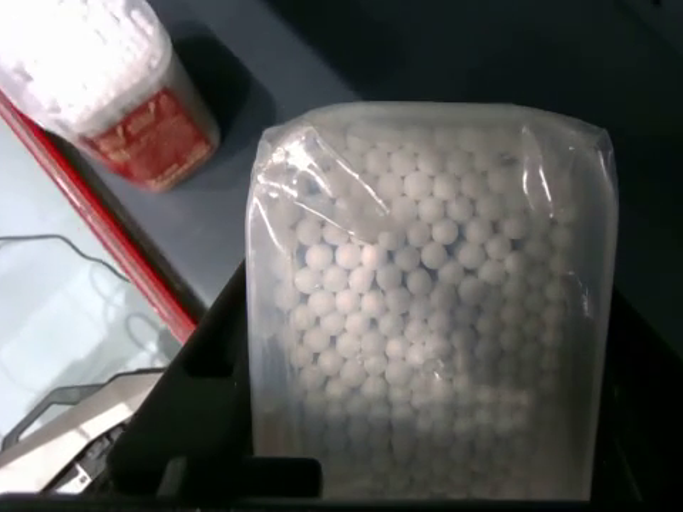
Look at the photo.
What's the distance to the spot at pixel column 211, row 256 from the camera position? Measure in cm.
The camera is 24.3cm from the spot at pixel column 211, row 256.
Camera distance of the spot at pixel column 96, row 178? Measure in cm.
Depth: 26.1cm.
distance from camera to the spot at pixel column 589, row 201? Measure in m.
That's 0.081m.
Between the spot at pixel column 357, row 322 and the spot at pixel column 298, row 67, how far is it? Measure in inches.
I'd say 8.7in.
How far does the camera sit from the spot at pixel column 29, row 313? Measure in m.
Estimated at 1.217m.
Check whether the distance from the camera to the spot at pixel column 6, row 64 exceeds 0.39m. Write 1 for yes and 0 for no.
0
